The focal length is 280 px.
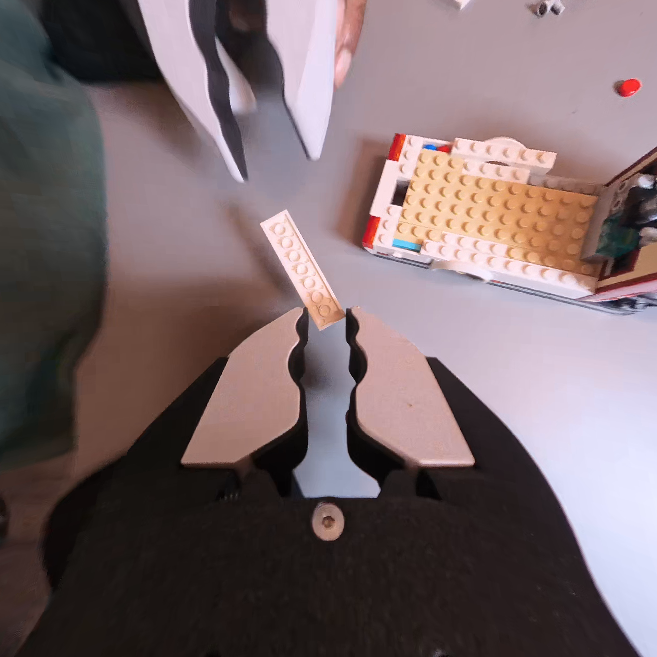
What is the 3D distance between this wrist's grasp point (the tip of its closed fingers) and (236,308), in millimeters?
77

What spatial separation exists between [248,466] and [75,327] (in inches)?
8.39

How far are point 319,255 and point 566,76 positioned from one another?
17.3cm

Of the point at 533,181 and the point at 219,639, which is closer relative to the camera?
the point at 219,639

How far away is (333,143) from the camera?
0.18 m

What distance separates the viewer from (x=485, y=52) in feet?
0.55

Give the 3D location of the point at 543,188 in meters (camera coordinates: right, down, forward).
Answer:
(0.108, -0.070, 0.139)

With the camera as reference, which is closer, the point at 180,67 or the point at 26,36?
the point at 180,67

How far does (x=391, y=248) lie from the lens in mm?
152

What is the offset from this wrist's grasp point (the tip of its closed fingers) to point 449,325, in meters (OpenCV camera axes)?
(0.071, 0.007, 0.017)

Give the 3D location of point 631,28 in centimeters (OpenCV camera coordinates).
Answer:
(16.7, -16.6, 15.3)

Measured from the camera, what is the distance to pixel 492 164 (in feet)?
0.48

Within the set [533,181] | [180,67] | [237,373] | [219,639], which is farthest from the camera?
[533,181]

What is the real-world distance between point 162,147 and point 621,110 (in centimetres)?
29.2

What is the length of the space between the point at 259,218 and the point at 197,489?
0.17 meters

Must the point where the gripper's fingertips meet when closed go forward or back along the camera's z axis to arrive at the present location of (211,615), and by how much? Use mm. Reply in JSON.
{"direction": "back", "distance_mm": 105}

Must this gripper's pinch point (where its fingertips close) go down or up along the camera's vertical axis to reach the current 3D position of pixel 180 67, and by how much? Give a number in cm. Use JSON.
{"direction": "up", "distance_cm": 10.4}

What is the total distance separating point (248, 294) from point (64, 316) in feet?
0.42

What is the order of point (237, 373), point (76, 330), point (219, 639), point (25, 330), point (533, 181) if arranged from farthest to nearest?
point (76, 330) > point (25, 330) > point (533, 181) > point (237, 373) > point (219, 639)

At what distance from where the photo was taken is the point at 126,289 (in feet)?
0.68

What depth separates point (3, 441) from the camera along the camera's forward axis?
0.20 metres

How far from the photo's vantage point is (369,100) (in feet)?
0.59

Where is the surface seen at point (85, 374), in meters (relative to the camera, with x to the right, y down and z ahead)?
(-0.185, 0.035, 0.209)

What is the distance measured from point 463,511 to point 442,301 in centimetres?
12.7

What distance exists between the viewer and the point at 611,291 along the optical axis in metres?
0.12

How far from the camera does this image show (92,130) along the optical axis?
218 mm

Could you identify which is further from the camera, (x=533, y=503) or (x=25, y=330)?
(x=25, y=330)
